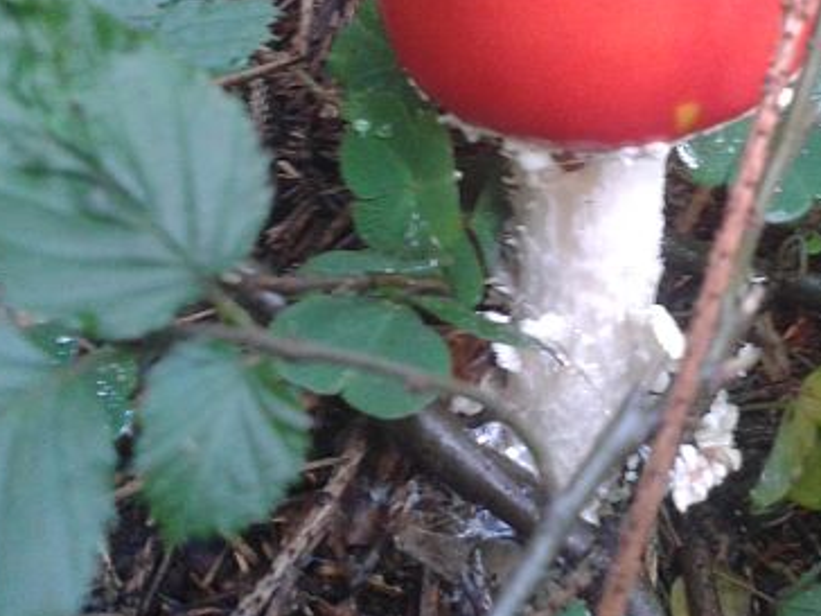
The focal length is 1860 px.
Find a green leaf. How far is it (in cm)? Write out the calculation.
Position in the image: (400, 159)
Endpoints: (348, 25), (465, 303)
Size in the image = √((465 − 348)² + (303 − 25)²) = 302 px
Real size ≈ 5.1 cm
Depth = focal length × real size ÷ size in the image = 1860 × 5.1 ÷ 302 = 31.4 cm
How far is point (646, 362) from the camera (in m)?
0.33
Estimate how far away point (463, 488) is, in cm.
32.5
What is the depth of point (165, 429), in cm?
21.4
